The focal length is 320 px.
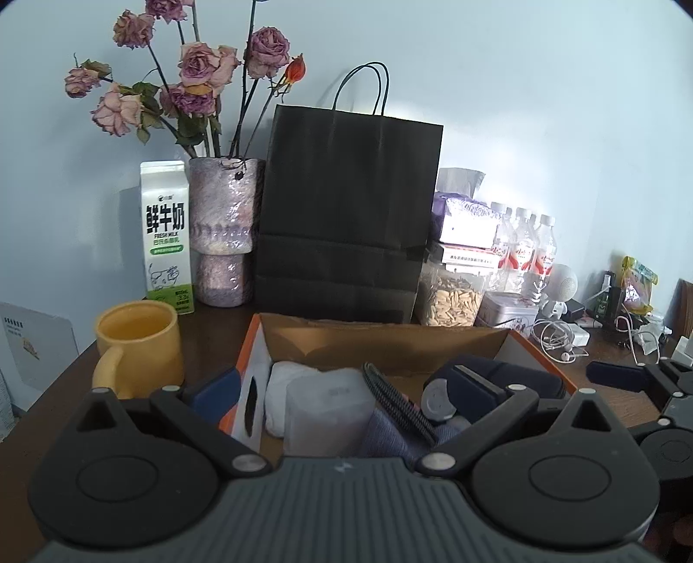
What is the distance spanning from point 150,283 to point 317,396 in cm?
34.1

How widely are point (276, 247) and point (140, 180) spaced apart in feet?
0.771

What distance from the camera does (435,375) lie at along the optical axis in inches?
11.98

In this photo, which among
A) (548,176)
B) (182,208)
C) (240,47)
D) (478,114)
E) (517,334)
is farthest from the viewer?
(548,176)

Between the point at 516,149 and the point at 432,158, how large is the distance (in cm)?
25.6

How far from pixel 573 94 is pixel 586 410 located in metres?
0.772

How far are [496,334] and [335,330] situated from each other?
21.3 centimetres

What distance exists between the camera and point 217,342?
0.413m

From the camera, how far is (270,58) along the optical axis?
1.045ft

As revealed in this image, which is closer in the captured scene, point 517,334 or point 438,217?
point 517,334

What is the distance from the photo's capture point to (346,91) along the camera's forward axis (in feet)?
1.605

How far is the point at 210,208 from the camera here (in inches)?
17.22

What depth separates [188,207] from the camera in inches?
17.56

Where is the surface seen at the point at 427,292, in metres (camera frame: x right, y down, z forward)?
(0.136, 0.005, 0.516)

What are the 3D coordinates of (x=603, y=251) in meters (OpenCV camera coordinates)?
(0.658, -0.096, 0.623)

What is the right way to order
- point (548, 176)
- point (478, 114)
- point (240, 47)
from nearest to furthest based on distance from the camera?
point (240, 47), point (478, 114), point (548, 176)

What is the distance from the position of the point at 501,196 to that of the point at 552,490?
24.98 inches

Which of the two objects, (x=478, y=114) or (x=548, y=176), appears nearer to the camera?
(x=478, y=114)

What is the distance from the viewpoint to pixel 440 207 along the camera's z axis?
17.85 inches

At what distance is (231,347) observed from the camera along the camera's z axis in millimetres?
405

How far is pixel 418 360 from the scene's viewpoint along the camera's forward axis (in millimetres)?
392

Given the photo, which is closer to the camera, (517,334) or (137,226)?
(517,334)

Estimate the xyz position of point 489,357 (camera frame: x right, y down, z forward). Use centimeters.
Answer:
(19.9, 9.3, 40.6)
